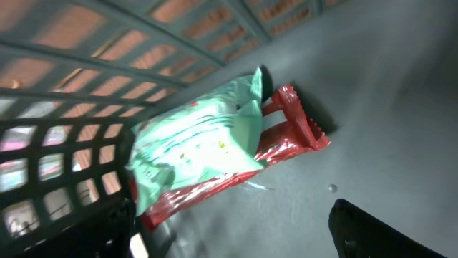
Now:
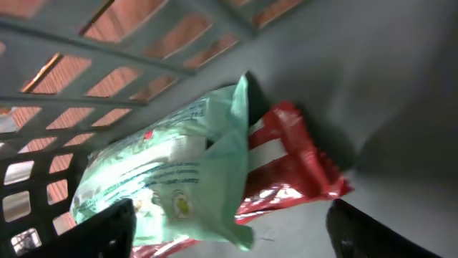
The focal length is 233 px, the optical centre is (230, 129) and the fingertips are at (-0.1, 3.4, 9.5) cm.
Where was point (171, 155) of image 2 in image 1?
[214, 112]
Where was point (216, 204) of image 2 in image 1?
[243, 145]
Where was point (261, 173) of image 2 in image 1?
[269, 132]
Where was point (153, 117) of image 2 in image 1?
[191, 96]
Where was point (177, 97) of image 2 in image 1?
[211, 82]
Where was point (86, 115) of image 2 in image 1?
[150, 89]
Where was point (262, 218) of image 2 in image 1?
[268, 171]
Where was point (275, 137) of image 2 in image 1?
[279, 109]
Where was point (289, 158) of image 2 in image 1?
[288, 123]
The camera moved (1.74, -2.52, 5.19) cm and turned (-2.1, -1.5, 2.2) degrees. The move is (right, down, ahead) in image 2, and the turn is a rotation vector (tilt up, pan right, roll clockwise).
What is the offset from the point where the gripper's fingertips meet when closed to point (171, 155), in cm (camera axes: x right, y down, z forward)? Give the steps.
In image 1: (214, 112)
Lens distortion: small
Corrected for the turn = (214, 112) rotated by (2.1, 1.5, -2.2) degrees = (219, 104)
Shift in y = 104 - 155 = -51 px
Pixels from centre = 104 - 129 = -25 px
Depth = (focal length * move down - pixels from centre * move ahead) / shift = (233 * (-2.52) - (-25) * 5.19) / (-51) = (-587.16 - (-129.75)) / (-51) = -457.41 / (-51) = 9.0 cm
Right of the camera = (x - centre x) * depth / focal length = (171 - 230) * 9.0 / 233 = -2.3 cm
Down from the camera = (y - centre y) * depth / focal length = (155 - 129) * 9.0 / 233 = 1.0 cm
Offset = (right, down, depth) - fingertips = (-2.3, 1.0, 9.0) - (-0.1, 3.4, 9.5) = (-2.2, -2.4, -0.5) cm
Between the fingers? no
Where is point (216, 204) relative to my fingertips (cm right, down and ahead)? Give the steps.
In image 1: (243, 145)
Lens distortion: small
Corrected for the turn = (243, 145) rotated by (2.1, 1.5, -2.2) degrees = (250, 136)
Shift in y = 136 - 204 = -68 px
Pixels from centre = 136 - 129 = 7 px
Depth = (focal length * move down - pixels from centre * move ahead) / shift = (233 * (-2.52) - 7 * 5.19) / (-68) = (-587.16 - 36.33) / (-68) = -623.49 / (-68) = 9.2 cm
Right of the camera = (x - centre x) * depth / focal length = (216 - 230) * 9.2 / 233 = -0.6 cm
Down from the camera = (y - centre y) * depth / focal length = (204 - 129) * 9.2 / 233 = 3.0 cm
Offset = (right, down, depth) - fingertips = (-0.6, 3.0, 9.2) - (-0.1, 3.4, 9.5) = (-0.5, -0.4, -0.3) cm
Between the fingers? yes
